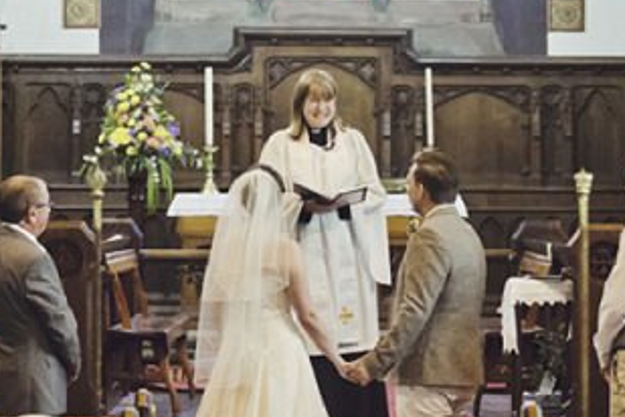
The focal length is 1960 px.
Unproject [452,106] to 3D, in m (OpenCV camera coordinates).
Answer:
(1.19, -0.87, 16.63)

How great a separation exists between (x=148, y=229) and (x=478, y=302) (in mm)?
9306

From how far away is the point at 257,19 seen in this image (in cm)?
1734

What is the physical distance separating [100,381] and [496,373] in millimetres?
2592

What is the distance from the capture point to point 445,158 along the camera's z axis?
683 cm

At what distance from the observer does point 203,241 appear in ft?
44.0

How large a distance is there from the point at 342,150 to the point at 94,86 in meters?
8.72

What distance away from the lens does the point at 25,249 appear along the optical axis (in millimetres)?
6417

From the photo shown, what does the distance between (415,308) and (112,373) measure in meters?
3.66

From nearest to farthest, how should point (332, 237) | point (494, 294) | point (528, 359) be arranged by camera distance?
1. point (332, 237)
2. point (528, 359)
3. point (494, 294)

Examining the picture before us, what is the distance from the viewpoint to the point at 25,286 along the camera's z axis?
6.40 m

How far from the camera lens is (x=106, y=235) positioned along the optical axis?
1207 cm

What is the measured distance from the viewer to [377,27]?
16.6 meters

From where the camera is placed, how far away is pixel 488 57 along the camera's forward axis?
16573 millimetres

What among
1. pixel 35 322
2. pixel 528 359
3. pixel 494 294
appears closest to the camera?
pixel 35 322

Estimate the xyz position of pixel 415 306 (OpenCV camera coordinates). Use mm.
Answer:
(361, 343, 6853)

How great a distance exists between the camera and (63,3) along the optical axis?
56.0 feet

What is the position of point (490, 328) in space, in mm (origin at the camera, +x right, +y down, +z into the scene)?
(962, 650, 10595)

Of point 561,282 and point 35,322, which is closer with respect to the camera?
point 35,322

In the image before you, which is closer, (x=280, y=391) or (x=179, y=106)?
(x=280, y=391)

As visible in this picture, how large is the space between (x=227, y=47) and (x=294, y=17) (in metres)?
0.73

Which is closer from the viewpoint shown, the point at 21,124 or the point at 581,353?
the point at 581,353

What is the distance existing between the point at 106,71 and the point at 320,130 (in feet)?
28.6
